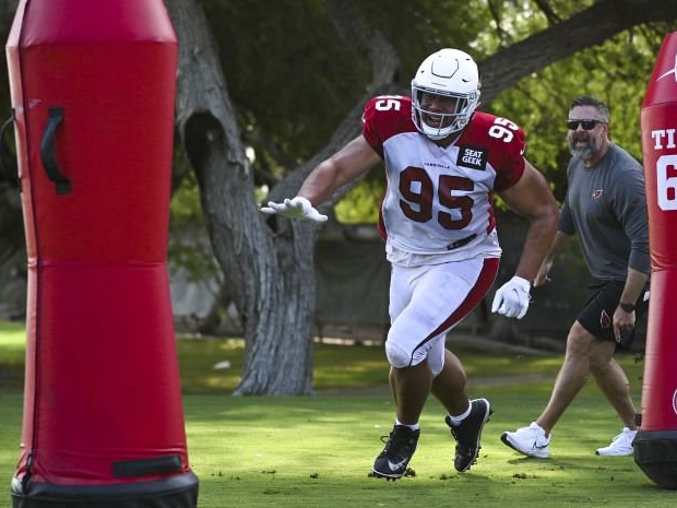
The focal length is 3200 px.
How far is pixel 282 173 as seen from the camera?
4959 cm

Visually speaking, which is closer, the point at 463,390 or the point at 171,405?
the point at 171,405

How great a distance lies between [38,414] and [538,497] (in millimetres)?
4034

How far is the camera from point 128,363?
1123cm

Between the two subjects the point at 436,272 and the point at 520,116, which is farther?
the point at 520,116

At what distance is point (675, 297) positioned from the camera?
49.1 ft

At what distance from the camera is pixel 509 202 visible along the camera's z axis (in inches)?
640

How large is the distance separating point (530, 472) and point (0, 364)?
31.6 m

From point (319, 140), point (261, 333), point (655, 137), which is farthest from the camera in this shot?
point (319, 140)

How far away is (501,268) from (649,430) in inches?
1794

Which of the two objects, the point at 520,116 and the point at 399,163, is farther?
the point at 520,116

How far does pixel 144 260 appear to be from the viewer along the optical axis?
11226mm

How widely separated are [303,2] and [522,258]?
2383 centimetres

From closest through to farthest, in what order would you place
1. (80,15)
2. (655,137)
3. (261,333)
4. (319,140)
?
(80,15) → (655,137) → (261,333) → (319,140)

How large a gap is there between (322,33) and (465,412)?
2441cm

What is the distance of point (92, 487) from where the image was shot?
11061 mm

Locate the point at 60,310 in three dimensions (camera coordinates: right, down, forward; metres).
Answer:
(-0.96, 0.20, 11.16)

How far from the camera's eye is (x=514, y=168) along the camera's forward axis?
1593cm

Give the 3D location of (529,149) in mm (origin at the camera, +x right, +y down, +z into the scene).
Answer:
(2696, -1484, 45274)

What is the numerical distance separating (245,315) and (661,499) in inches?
791

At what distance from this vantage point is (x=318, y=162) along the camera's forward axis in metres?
32.3

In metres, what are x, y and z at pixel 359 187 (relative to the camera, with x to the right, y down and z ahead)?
(0.36, -1.12, 53.89)

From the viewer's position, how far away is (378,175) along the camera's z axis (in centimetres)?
4626
